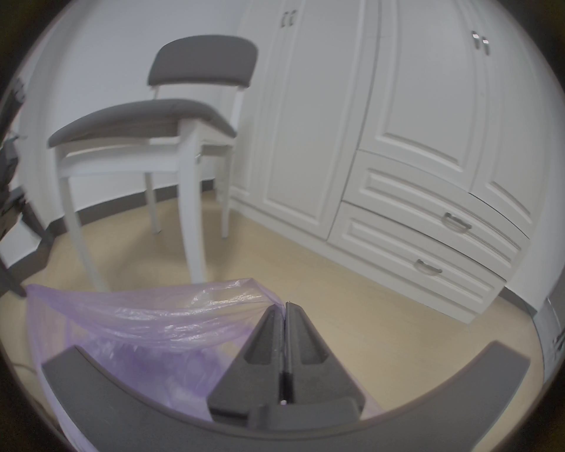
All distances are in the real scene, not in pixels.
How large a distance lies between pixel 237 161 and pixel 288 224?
0.435 m

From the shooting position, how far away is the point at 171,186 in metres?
0.884

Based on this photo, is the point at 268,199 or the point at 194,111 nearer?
the point at 194,111

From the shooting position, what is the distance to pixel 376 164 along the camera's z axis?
0.421m

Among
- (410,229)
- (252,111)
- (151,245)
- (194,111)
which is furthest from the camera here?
(252,111)

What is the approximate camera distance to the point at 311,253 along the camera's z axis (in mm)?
667

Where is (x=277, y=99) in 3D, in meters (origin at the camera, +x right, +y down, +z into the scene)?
(-0.022, -0.533, 0.527)

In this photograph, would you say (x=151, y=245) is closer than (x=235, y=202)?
Yes

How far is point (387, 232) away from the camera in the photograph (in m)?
0.465

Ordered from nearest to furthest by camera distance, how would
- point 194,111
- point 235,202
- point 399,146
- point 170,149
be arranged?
point 194,111 → point 170,149 → point 399,146 → point 235,202

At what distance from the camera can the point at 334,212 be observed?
56.2 centimetres

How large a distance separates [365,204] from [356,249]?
0.177m

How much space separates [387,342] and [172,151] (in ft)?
2.119

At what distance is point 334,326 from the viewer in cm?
36.9

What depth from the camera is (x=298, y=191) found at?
0.618 m

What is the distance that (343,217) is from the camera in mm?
547

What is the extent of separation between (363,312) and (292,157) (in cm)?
62.0

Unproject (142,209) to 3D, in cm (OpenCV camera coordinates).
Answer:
(-84.8, -10.2, 71.3)

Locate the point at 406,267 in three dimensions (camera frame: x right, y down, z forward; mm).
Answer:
(453, 151, 453)

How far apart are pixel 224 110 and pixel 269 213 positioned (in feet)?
2.124

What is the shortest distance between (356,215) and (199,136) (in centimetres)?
51.8

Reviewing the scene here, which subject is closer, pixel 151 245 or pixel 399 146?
pixel 399 146

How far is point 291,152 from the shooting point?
1.907ft
